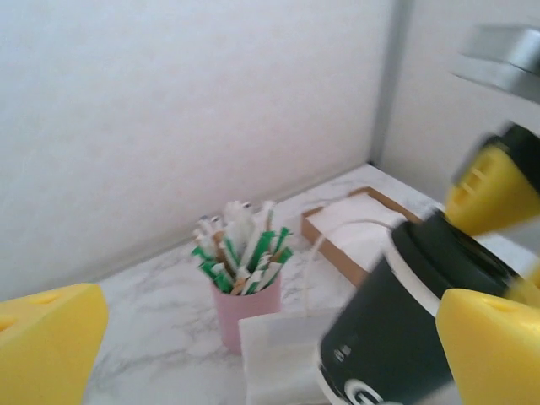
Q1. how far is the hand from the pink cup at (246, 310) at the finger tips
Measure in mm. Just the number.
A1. 387

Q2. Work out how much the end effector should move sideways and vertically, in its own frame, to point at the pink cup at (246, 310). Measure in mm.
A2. left 37, down 286

